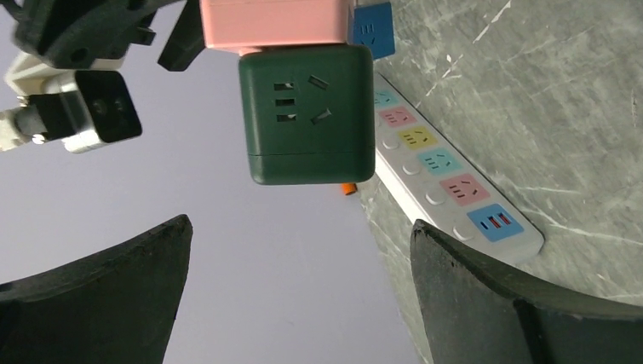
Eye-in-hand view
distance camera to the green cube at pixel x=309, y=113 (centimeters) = 15
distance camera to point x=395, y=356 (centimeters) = 71
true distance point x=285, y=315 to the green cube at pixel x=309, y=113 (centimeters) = 62
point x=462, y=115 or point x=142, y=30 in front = point x=142, y=30
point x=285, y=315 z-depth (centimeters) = 70
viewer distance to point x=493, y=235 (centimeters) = 30
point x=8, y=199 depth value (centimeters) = 67
